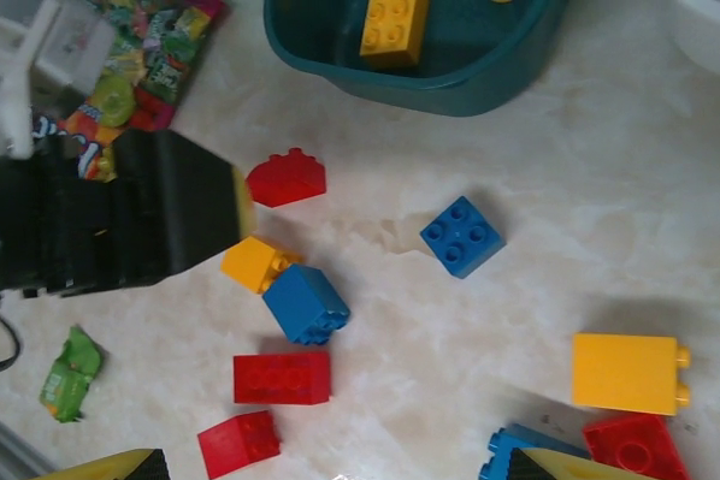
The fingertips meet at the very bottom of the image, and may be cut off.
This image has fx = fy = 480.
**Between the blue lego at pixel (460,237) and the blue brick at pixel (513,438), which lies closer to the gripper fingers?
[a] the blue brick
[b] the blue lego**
[a]

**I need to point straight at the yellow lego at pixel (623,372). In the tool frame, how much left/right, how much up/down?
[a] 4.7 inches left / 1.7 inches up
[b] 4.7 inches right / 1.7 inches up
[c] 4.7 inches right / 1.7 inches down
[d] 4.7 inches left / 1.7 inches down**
[c]

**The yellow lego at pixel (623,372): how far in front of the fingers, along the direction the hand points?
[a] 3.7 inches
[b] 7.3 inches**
[a]

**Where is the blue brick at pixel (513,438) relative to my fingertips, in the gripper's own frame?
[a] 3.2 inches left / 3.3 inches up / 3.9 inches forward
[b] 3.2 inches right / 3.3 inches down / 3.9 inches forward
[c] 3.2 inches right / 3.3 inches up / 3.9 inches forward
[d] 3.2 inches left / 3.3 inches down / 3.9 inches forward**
[b]

